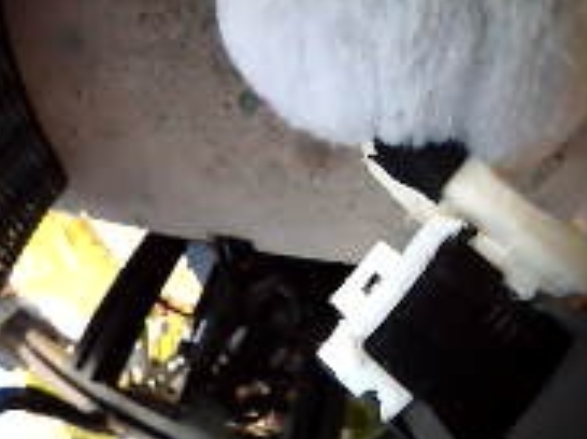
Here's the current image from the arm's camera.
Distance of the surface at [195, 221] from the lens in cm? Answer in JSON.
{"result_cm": 18.7}
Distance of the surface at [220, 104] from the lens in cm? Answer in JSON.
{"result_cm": 11.1}
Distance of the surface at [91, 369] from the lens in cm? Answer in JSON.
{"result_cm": 17.7}
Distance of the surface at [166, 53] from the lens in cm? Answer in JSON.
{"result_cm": 9.3}
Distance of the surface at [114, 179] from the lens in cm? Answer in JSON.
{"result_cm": 16.6}
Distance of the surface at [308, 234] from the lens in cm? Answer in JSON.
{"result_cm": 17.3}
